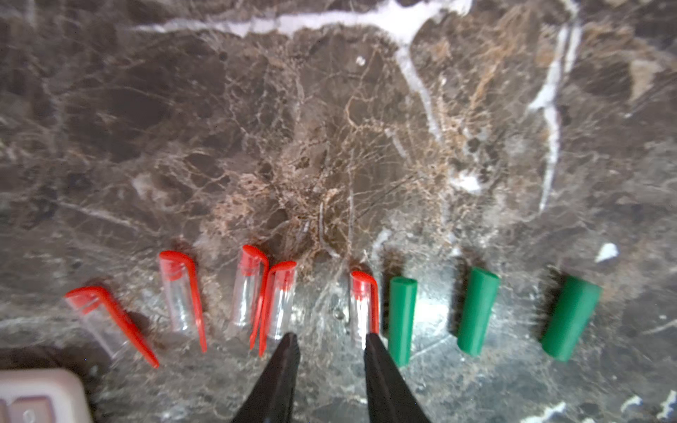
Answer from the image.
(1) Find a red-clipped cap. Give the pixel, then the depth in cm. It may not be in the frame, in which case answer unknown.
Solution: 360,304, 11.8 cm
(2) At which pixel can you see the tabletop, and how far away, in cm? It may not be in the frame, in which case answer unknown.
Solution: 330,109, 9.9 cm
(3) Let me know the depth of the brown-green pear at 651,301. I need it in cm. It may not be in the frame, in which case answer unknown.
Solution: unknown
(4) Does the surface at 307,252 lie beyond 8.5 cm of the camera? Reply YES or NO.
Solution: YES.
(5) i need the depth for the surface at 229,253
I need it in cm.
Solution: ~11.2 cm.
